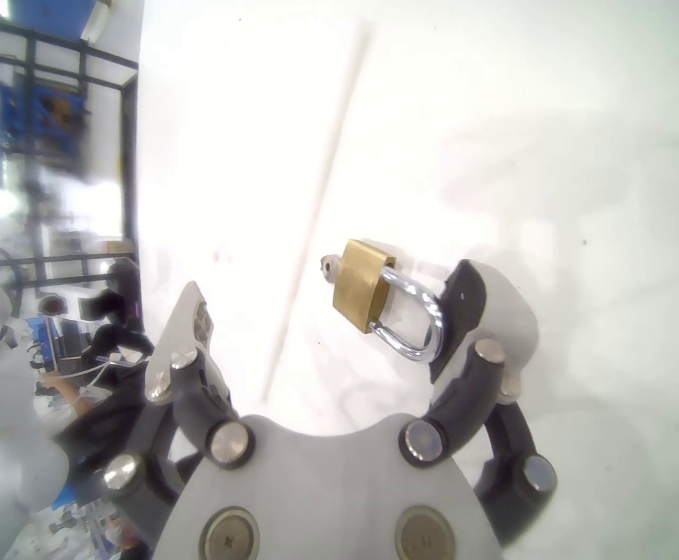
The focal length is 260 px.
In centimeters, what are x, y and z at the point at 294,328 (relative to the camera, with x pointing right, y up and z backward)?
(-3.2, -4.6, -20.5)

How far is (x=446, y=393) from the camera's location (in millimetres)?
70

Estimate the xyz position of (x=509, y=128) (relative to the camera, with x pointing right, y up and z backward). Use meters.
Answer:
(0.075, 0.061, -0.105)

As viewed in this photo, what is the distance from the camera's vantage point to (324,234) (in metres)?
0.18

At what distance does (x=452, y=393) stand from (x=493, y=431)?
29 mm

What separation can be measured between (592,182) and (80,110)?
495.0 centimetres

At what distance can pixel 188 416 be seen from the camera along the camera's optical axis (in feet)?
0.21

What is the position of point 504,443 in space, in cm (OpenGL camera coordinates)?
(5.2, -5.3, -7.4)

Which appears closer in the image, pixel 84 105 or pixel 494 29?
pixel 494 29

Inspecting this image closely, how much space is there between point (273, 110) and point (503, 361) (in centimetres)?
21.5

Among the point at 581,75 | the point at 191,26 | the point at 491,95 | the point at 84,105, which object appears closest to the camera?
the point at 581,75

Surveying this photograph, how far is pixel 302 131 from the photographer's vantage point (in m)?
0.18

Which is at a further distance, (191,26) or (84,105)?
(84,105)

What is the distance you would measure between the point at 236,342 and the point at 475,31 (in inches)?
11.46

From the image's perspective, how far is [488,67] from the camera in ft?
0.35

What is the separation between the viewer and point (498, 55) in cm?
10.3

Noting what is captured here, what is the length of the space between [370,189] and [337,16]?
112 millimetres

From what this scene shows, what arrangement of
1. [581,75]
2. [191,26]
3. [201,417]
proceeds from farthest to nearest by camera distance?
[191,26] > [581,75] > [201,417]

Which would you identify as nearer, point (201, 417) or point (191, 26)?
point (201, 417)

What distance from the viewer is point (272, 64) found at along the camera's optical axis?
188 millimetres

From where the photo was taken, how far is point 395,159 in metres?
0.14

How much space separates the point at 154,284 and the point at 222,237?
0.23m

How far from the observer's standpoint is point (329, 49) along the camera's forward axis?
15.6 centimetres
